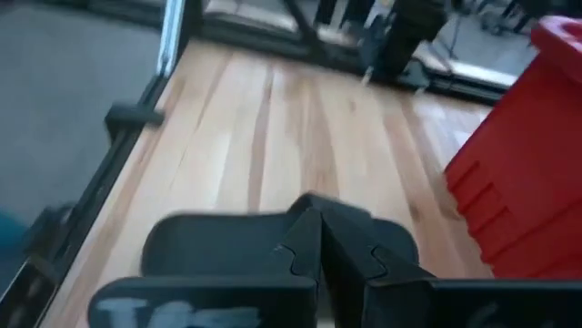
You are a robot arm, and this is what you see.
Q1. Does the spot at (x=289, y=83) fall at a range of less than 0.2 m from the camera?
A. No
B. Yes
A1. A.

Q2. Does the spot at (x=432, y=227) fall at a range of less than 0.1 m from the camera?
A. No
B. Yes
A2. A.

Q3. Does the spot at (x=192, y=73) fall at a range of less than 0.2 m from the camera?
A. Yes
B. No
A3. B.

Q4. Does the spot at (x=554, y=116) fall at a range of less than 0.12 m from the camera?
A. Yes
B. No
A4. B.

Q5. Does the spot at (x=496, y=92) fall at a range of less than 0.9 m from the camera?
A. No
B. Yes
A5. B.

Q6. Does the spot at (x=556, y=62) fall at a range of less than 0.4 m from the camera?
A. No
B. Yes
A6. B.

